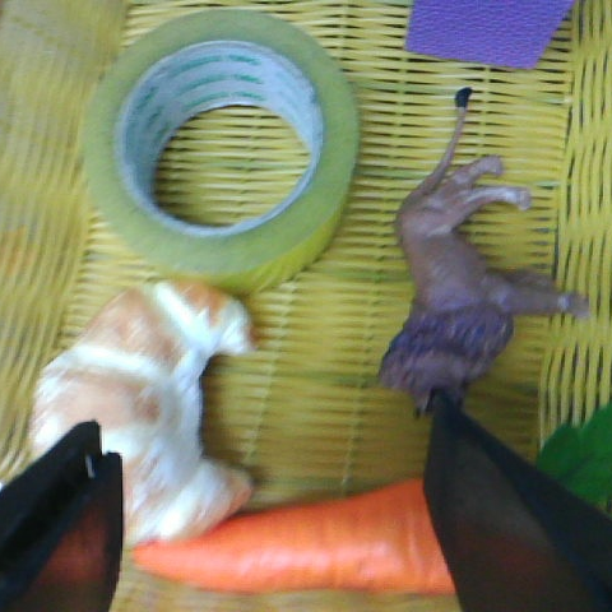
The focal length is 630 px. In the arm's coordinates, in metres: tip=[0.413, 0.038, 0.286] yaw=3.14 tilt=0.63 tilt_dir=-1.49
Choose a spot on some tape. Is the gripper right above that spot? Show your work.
Tape: pixel (217, 58)
Spot straight below the gripper: (294, 462)
Error right in the image ≈ -0.026 m
Error up in the image ≈ 0.166 m
Image right, in the arm's axes = (cos(yaw), sin(yaw)) = (cos(3.14), sin(3.14)) = (-1.000, 0.002)
Image up, in the arm's axes = (-sin(yaw), cos(yaw)) = (-0.002, -1.000)
Move = error right * image right + error up * image up = -0.026 * (-1.000, 0.002) + 0.166 * (-0.002, -1.000) = (0.026, -0.166) m
Target = tip + move = (0.413, 0.038) + (0.026, -0.166) = (0.439, -0.128) m
Distance to move = sqrt(0.026^2 + (-0.166)^2) = 0.168 m
Lined up (within 0.02 m)? 0.168 >= 0.02, so no
